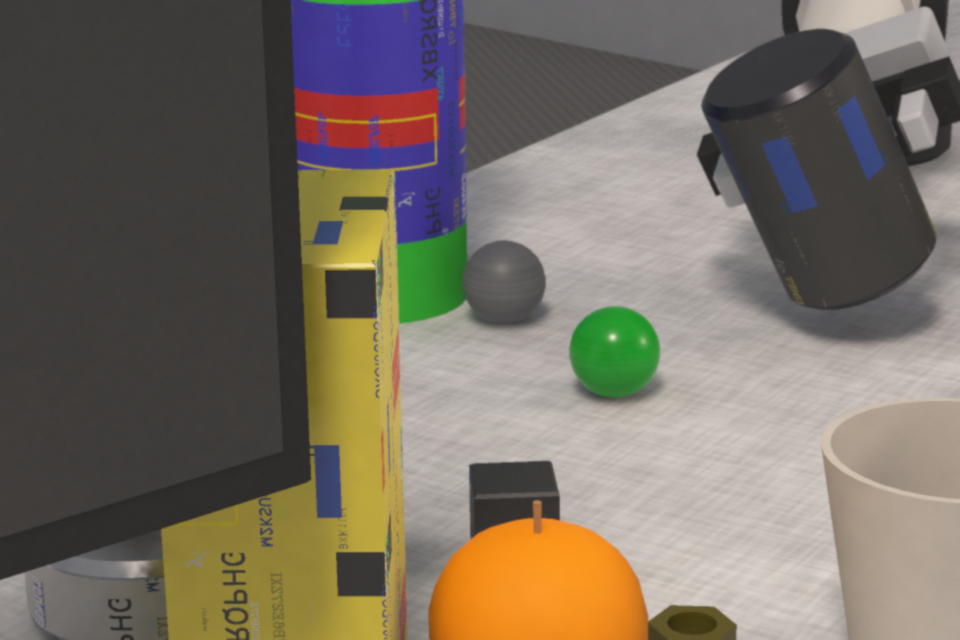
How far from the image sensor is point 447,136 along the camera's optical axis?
1.052 metres

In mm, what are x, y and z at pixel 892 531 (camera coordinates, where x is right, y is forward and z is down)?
(127, 688, 65)

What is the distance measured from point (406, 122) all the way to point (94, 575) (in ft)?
1.165

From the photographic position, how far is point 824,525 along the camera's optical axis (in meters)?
0.844

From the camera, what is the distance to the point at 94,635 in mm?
749

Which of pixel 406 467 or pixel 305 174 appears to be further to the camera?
pixel 406 467

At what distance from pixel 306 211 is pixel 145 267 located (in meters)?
0.112

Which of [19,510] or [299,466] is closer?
[19,510]

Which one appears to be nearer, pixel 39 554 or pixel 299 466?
pixel 39 554

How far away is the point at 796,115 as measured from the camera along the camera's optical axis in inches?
37.95

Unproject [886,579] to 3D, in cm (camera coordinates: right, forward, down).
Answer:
(12.8, 69.8, 8.1)

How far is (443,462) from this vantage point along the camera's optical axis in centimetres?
90.6

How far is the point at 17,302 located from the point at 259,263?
0.069 metres

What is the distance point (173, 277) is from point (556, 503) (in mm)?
276

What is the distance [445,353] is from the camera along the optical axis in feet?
3.367

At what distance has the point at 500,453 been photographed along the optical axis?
914 millimetres

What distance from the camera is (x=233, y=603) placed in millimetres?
644
